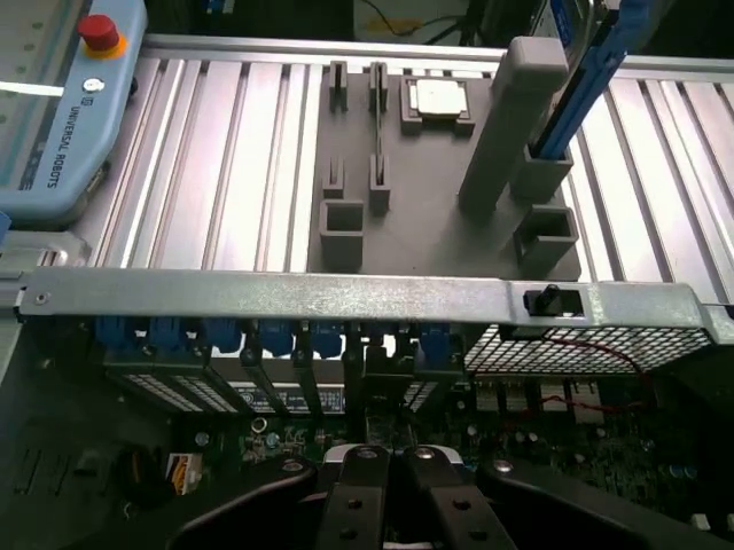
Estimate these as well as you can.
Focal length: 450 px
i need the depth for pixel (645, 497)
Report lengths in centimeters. ~26.1 cm
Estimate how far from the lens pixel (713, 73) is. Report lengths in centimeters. ~46.6 cm
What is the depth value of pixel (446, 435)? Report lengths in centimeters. ~27.2 cm
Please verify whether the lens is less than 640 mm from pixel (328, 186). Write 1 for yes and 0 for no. 1
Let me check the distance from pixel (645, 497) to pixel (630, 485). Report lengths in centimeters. ~1.0 cm
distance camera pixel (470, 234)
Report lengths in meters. ~0.358 m
